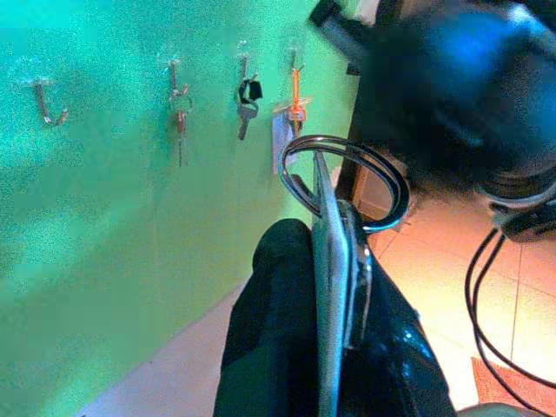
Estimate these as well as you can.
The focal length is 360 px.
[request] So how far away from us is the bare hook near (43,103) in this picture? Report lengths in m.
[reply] That's 0.211 m.
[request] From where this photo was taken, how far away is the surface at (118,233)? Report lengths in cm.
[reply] The camera is 29.7 cm from the surface at (118,233).
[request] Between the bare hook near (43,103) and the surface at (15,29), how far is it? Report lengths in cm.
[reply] About 4.0 cm apart.
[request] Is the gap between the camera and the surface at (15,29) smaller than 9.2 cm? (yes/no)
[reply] no
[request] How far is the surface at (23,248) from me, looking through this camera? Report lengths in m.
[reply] Roughly 0.237 m.
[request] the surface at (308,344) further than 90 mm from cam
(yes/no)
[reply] no
